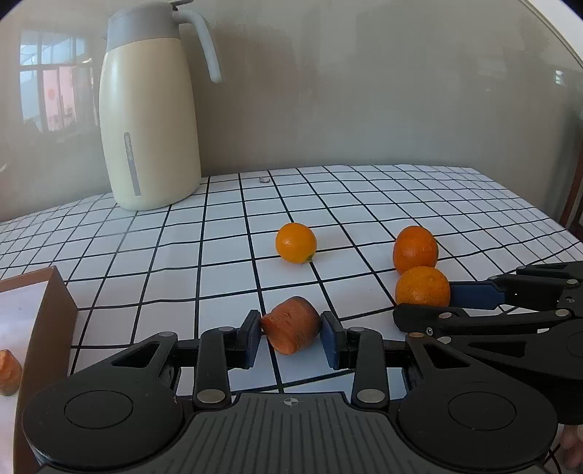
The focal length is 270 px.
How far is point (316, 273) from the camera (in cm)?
22.0
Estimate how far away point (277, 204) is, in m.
0.323
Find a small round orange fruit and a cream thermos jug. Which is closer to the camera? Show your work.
Small round orange fruit: pixel (294, 239), depth ≈ 21.6 cm
Cream thermos jug: pixel (146, 103), depth ≈ 24.4 cm
Comparison: 21.6 < 24.4
Closer to the camera: small round orange fruit
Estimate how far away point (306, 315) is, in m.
0.141
